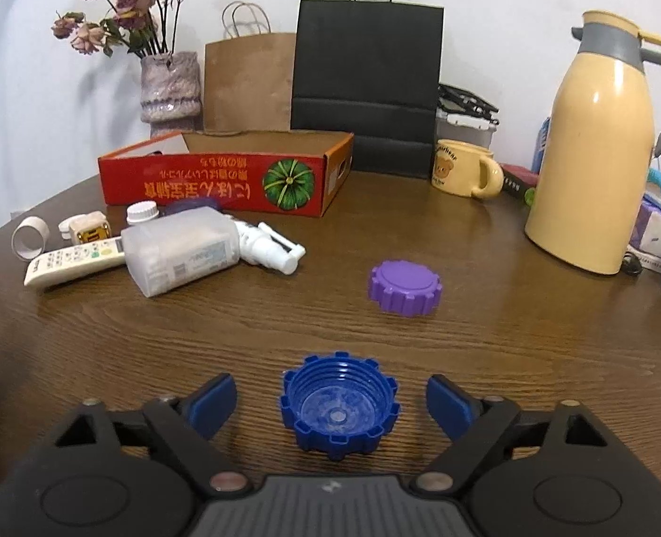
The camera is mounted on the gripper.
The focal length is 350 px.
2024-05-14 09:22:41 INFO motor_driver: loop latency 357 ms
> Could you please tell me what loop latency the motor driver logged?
357 ms
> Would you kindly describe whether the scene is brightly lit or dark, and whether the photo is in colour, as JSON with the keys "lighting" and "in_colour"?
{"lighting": "bright", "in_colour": true}
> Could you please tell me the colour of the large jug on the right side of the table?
Pale yellow and grey
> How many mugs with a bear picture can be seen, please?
There is one mug with a bear picture.
> Between the ridged blue plastic cap at (339, 408) and the brown wooden table at (497, 356), how far is it, in cm?
11.7cm
> From where this photo was taken, how far away is the point at (292, 114), in cm?
58.8cm
> Depth of the ridged blue plastic cap at (339, 408) from the viewer, in cm?
15.0cm
